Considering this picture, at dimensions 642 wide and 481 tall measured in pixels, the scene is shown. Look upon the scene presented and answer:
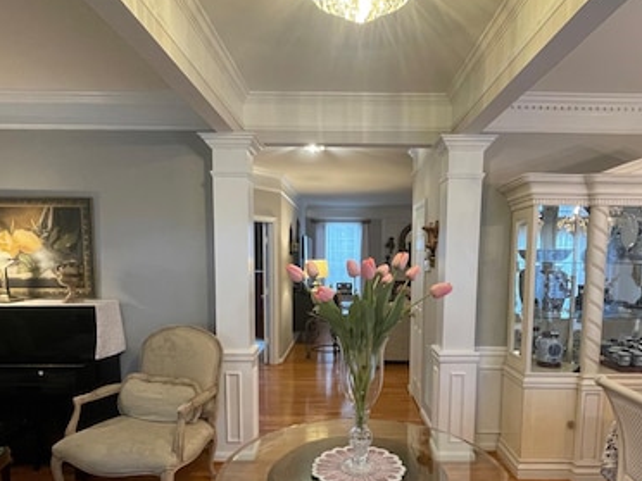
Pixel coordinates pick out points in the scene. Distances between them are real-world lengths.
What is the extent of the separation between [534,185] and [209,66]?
193 cm

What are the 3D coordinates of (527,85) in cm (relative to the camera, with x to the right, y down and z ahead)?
(90, -65, 207)

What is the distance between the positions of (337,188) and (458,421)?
4.57 m

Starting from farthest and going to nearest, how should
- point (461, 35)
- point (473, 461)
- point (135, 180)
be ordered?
point (135, 180) > point (461, 35) > point (473, 461)

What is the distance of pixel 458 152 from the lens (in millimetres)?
3030

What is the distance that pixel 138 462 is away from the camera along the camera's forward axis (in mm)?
2287

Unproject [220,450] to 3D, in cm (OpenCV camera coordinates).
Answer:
(-70, 148, 305)

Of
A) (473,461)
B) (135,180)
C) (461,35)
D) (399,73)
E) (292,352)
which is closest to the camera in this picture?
(473,461)

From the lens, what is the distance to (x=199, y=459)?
10.0ft

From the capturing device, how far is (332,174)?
5841mm

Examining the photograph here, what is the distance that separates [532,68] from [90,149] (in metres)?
2.79

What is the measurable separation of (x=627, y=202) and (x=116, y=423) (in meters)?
3.32

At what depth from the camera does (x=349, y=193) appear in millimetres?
7580

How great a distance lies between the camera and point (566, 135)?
3140 millimetres

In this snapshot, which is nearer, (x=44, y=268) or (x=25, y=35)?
(x=25, y=35)

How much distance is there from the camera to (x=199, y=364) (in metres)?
2.88

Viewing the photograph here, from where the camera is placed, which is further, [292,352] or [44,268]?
[292,352]

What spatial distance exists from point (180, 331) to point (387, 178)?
3794 mm

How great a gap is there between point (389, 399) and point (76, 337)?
2.79 meters

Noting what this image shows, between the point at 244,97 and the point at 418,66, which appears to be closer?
the point at 418,66

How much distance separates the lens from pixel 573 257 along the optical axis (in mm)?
2922

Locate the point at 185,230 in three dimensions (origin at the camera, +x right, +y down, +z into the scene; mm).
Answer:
(-932, -45, 3282)

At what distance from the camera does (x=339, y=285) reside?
340 inches
